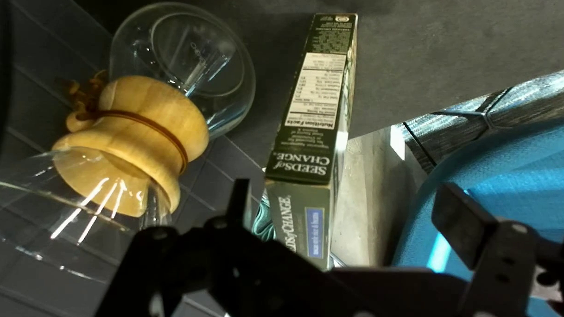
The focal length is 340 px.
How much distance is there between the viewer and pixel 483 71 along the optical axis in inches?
11.44

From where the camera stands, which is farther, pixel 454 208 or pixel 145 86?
pixel 145 86

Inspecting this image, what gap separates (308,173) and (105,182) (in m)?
0.162

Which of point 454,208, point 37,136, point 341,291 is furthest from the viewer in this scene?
point 37,136

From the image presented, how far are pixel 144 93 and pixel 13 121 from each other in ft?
0.377

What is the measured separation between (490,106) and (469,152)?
562mm

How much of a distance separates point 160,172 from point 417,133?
4.814ft

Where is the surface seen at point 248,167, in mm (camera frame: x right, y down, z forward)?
(-45, 12, 449)

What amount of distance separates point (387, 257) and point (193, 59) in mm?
1025

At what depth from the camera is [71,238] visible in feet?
0.857

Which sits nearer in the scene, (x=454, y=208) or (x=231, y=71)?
(x=454, y=208)

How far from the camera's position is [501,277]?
0.085m

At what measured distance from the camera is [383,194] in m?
1.244

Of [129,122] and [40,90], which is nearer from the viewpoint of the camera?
[129,122]

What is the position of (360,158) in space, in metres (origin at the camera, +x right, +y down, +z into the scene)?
(0.268, -0.002, 1.157)

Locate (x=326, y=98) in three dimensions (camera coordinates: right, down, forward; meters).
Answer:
(0.028, -0.037, 0.209)

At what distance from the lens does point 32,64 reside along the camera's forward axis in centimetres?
28.8

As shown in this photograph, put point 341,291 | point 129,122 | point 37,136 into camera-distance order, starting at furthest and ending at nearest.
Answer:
point 37,136 > point 129,122 > point 341,291

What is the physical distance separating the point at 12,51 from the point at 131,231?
177mm

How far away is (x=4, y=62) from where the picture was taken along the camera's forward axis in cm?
27.2

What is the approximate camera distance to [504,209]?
1.190 m

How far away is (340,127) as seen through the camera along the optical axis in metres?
0.199

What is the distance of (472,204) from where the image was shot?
0.435 ft
